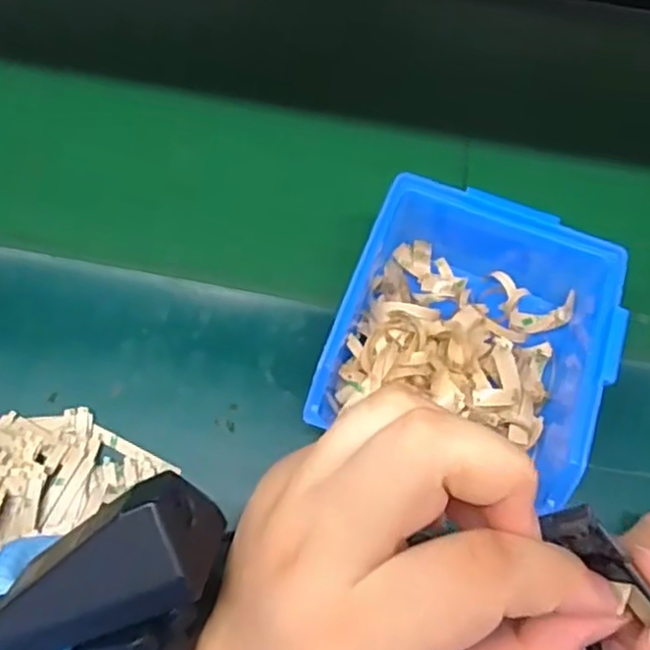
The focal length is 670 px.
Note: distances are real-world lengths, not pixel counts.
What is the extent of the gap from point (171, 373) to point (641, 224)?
13.67 inches

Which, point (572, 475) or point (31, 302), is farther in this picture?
point (31, 302)

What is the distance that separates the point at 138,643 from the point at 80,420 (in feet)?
0.55

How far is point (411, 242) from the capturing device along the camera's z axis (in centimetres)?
38.0

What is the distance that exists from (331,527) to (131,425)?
0.657 feet

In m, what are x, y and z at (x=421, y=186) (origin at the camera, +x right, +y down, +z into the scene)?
(0.049, -0.072, 0.338)

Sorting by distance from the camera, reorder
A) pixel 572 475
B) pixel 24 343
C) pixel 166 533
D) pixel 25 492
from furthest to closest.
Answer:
pixel 24 343 > pixel 25 492 > pixel 572 475 > pixel 166 533

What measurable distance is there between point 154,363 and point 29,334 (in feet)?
0.23

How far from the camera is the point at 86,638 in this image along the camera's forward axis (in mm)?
204

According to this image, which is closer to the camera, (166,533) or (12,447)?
(166,533)

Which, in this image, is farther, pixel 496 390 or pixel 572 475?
pixel 496 390

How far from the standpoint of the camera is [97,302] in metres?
0.37

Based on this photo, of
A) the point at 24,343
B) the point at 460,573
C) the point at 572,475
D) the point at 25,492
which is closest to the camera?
the point at 460,573

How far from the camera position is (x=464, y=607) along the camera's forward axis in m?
0.16

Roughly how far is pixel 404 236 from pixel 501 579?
9.48 inches

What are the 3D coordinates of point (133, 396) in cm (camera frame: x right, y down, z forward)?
(-9.9, 3.6, 35.4)

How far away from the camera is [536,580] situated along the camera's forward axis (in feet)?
0.55

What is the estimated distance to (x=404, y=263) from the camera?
1.250 feet

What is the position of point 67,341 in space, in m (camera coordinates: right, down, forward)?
(-0.138, 0.008, 0.363)

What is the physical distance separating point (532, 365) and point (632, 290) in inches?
5.83

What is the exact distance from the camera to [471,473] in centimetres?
16.7

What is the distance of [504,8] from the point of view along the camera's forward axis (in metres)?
0.77

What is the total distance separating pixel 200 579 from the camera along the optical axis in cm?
19.6
